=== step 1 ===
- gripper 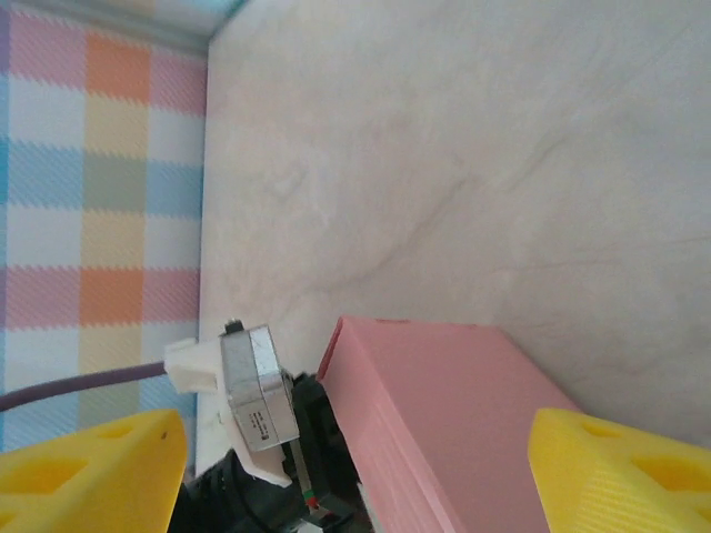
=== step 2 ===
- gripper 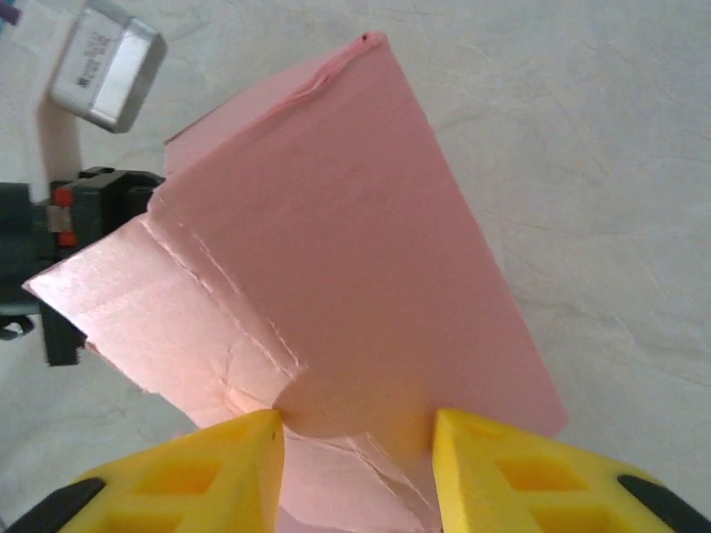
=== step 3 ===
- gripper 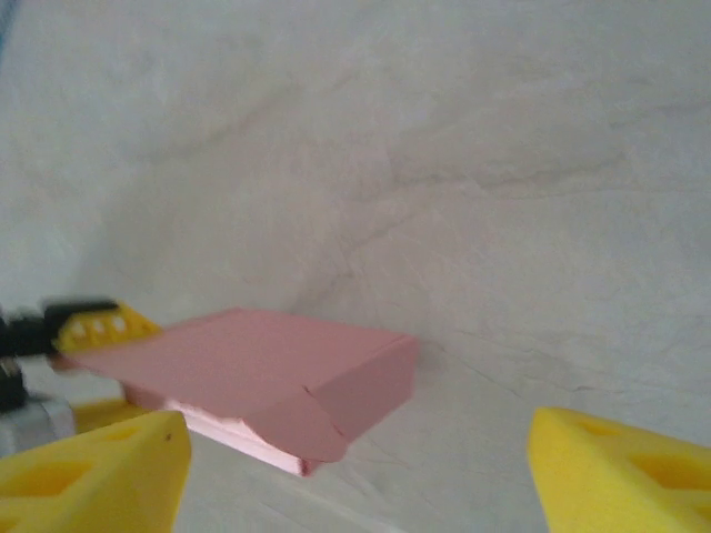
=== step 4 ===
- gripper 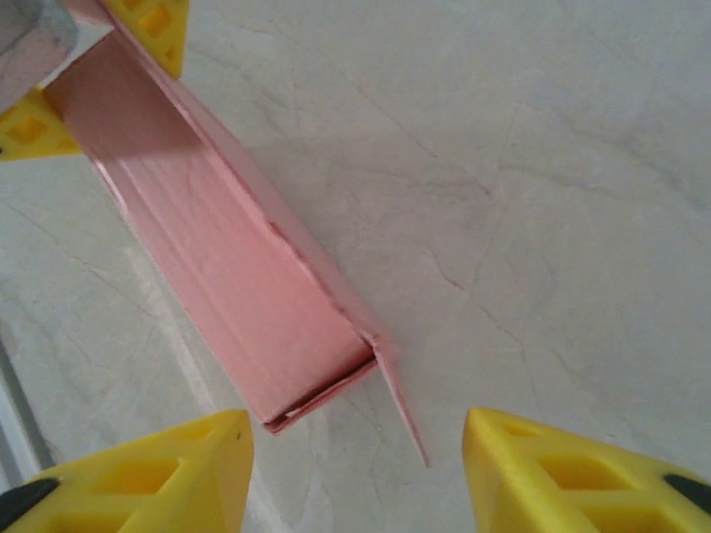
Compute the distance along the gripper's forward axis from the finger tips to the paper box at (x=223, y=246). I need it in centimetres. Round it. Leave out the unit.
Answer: 6
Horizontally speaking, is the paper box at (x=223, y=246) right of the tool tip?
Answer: No
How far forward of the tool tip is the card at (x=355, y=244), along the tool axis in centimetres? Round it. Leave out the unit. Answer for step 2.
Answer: 1
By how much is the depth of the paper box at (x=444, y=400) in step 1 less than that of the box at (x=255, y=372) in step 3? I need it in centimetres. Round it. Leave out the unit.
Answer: 3
